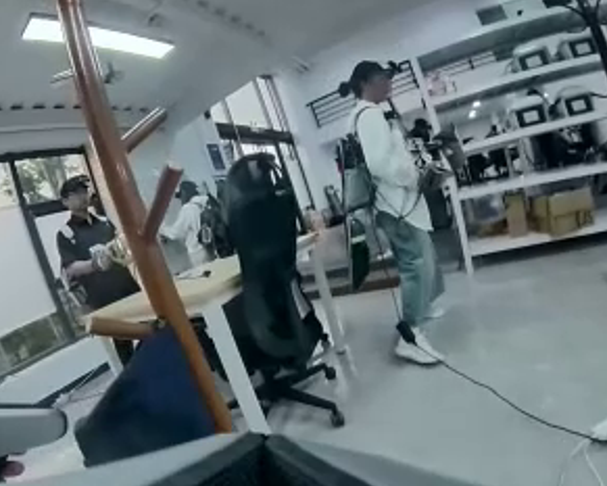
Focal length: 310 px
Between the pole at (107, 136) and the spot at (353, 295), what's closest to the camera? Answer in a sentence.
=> Pretty sure it's the pole at (107, 136).
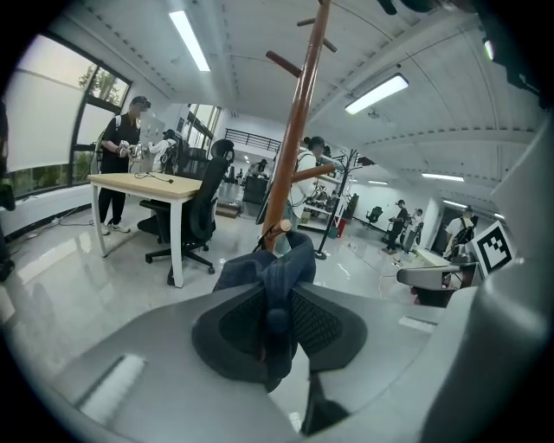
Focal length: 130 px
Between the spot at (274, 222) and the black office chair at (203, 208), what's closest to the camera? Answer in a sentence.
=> Pretty sure it's the spot at (274, 222).
